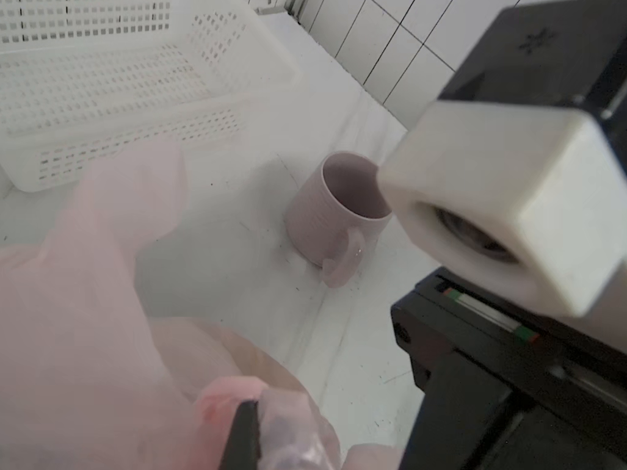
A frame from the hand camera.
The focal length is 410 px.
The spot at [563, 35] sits 7.0 centimeters from the camera.
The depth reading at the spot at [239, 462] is 7.6 centimeters.
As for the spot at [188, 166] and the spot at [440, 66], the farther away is the spot at [440, 66].
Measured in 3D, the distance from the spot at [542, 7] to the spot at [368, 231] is 34.1 centimeters.
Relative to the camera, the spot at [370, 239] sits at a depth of 42.9 centimeters.
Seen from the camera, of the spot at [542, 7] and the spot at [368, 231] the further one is the spot at [368, 231].
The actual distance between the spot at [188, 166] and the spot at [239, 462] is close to 42.0 centimeters.
